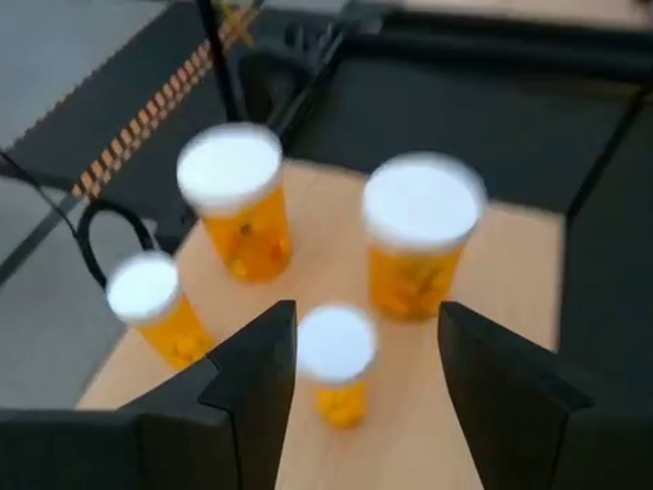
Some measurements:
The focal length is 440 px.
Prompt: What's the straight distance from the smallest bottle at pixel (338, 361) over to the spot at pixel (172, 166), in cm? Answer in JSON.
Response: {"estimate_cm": 163.4}

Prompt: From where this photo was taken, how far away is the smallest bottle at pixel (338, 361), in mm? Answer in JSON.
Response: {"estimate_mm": 140}

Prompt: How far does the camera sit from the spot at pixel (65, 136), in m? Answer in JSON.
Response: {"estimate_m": 1.794}

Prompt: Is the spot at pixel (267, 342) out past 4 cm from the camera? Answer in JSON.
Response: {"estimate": true}

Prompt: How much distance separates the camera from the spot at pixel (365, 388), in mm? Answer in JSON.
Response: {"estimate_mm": 187}

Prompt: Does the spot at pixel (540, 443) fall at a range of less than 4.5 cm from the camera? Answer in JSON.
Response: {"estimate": false}

